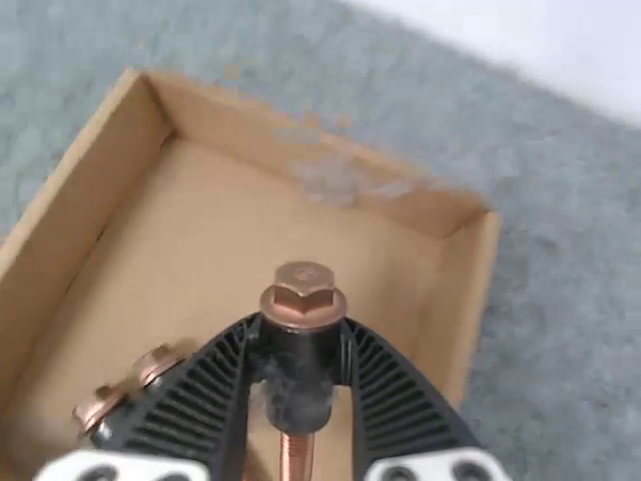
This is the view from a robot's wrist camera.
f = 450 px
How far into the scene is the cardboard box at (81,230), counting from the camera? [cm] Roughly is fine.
Its depth is about 18 cm.
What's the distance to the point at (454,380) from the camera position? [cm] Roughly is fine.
Estimated at 15 cm.
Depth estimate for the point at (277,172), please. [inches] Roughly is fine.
Approximately 8 in.
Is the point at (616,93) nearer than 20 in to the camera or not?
Yes.
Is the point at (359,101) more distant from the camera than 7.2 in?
Yes.
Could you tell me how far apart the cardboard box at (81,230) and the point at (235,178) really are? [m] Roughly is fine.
That's roughly 0.07 m.
